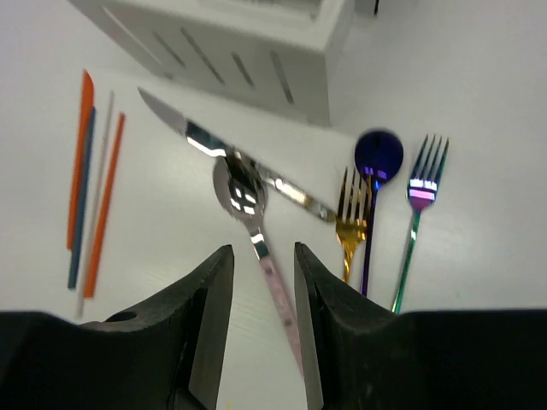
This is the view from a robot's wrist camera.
[request] If my eyes are on the knife blade at column 208, row 143 and I'm where the camera is, should I glance left or right to spot the iridescent fork at column 422, row 188?
[reply] right
[request] If a tool must reach the gold fork at column 350, row 226 from the side not facing the silver spoon at column 240, row 191, is that right or left, from the camera's view?
[reply] right
[request] After exchanging the two side halves of this picture, would the left half contain the iridescent fork at column 422, row 188?
[reply] yes
